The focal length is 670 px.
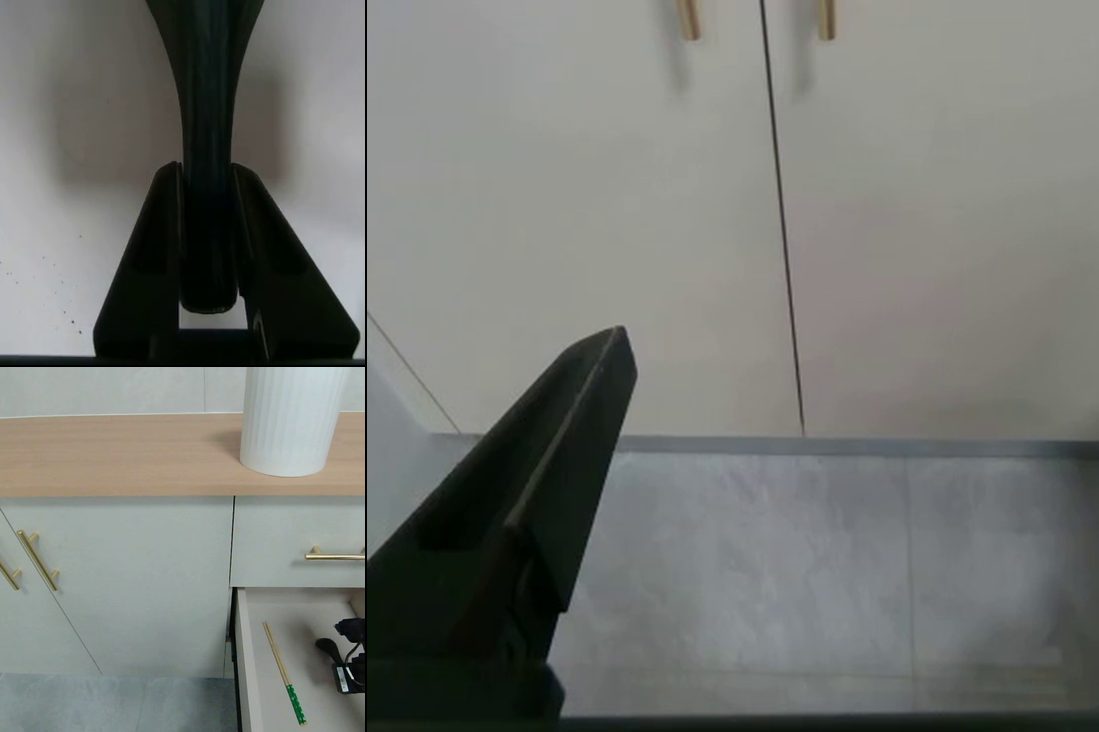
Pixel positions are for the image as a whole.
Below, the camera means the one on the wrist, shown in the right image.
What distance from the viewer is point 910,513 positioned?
2.690 ft

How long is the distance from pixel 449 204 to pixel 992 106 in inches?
16.81

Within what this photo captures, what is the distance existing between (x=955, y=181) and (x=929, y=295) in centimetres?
12.2

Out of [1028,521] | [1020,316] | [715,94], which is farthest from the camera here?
[1028,521]

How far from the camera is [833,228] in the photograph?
0.54 metres

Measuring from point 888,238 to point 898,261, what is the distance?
0.03 metres

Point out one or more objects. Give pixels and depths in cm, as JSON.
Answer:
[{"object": "cabinet doors", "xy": [1000, 204], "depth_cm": 49.9}]

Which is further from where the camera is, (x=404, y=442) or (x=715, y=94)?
(x=404, y=442)

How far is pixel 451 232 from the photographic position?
589mm

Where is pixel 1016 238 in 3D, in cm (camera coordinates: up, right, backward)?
(10.7, 23.8, -52.2)

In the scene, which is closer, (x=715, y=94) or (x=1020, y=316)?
(x=715, y=94)

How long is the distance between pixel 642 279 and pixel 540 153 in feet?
0.45

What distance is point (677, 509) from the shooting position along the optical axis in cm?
87.8

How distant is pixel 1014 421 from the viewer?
71.3 cm

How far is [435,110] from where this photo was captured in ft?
1.65

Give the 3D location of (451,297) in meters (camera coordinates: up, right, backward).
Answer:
(0.062, -0.253, -0.650)

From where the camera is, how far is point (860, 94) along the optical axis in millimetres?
447

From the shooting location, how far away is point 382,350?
71.9 cm
